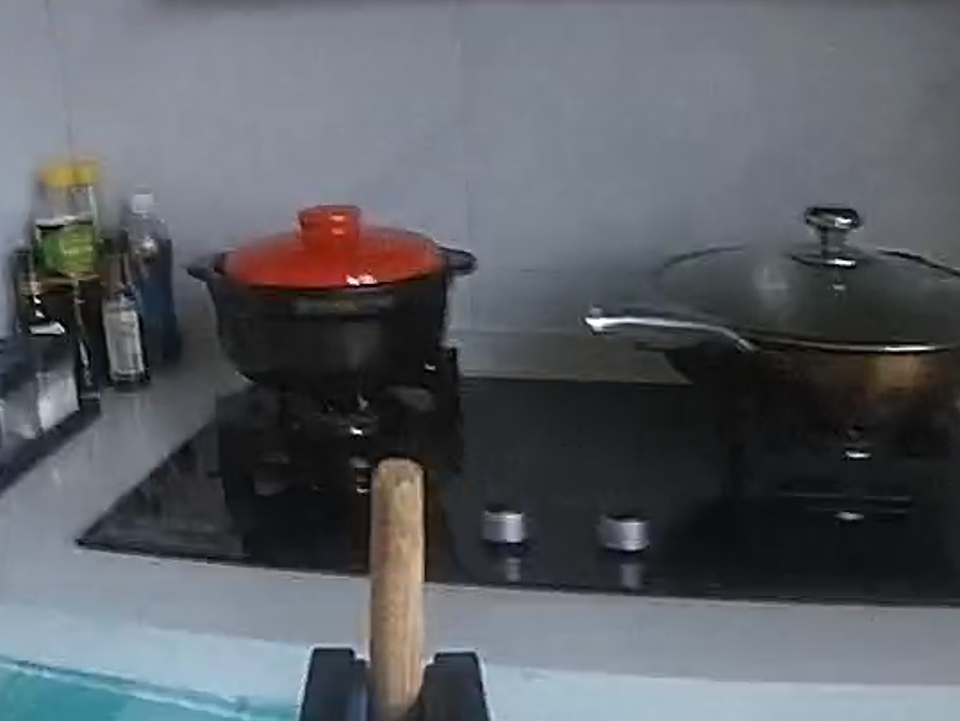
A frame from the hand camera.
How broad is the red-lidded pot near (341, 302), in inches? 9.0 in.
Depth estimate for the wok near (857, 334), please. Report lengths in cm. 75.3 cm.
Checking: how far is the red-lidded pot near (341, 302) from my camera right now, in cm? 89.2 cm.
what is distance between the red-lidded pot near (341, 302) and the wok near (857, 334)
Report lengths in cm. 40.7 cm.
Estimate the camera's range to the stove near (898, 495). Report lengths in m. 0.808 m.
